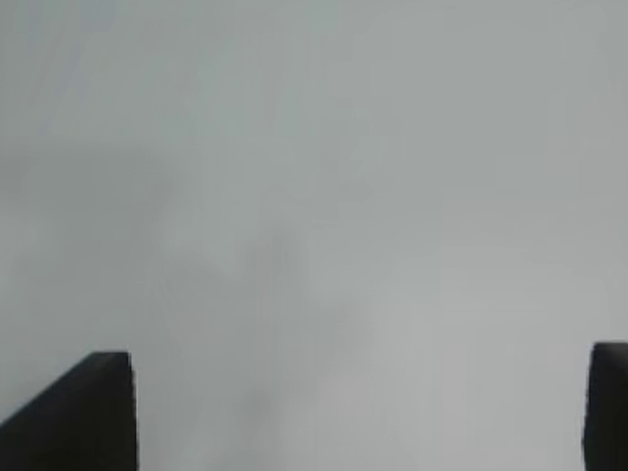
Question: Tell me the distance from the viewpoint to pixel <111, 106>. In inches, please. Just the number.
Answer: 18

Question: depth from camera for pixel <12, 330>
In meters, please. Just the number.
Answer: 0.38

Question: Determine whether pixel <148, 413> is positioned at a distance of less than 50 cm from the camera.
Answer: yes

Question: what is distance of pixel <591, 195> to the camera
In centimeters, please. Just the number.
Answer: 43

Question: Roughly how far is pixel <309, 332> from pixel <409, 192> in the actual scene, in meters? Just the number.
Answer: 0.10

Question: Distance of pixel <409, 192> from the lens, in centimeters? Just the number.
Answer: 43

